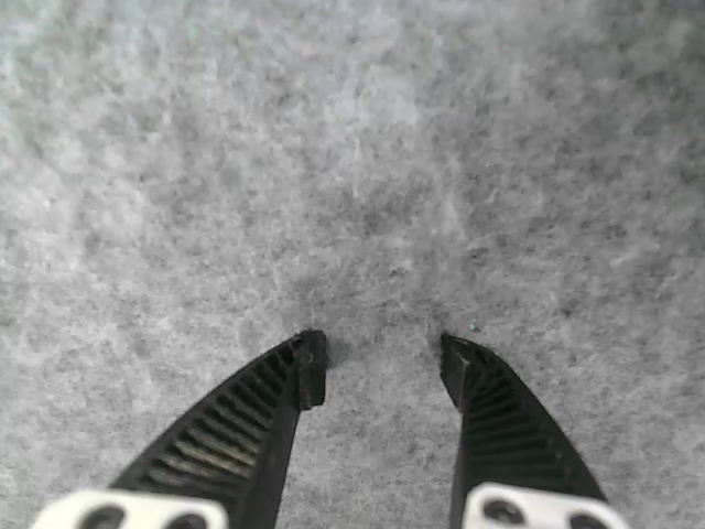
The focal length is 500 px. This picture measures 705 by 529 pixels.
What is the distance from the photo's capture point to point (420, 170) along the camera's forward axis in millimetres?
101

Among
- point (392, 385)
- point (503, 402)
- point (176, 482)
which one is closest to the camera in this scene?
point (176, 482)

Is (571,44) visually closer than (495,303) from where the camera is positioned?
Yes

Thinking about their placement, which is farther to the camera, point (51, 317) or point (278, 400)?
point (51, 317)

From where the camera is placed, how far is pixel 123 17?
91 mm

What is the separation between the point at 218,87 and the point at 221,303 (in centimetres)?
4.7

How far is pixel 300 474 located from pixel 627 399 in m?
0.087

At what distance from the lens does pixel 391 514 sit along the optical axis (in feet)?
0.463

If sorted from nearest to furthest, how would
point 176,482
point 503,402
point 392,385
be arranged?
1. point 176,482
2. point 503,402
3. point 392,385

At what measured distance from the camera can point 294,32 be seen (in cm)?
9.1

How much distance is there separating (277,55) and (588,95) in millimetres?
59

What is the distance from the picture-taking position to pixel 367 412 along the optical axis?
0.416 ft

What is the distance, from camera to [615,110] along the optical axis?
3.77 inches

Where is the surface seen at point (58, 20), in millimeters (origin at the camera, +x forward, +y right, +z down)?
(92, -56, -45)

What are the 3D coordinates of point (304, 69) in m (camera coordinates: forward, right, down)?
(0.094, -0.011, -0.037)

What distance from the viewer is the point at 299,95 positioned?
9.6 cm

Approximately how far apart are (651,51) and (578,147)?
0.067ft

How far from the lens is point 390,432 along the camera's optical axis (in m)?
0.129

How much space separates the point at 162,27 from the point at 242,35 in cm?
1.5

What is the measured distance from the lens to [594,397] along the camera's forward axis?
0.405 ft

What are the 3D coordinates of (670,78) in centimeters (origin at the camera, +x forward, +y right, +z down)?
(9.3, 5.8, -3.5)

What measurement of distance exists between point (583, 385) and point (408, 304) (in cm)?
4.9

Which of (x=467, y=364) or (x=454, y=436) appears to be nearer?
(x=467, y=364)
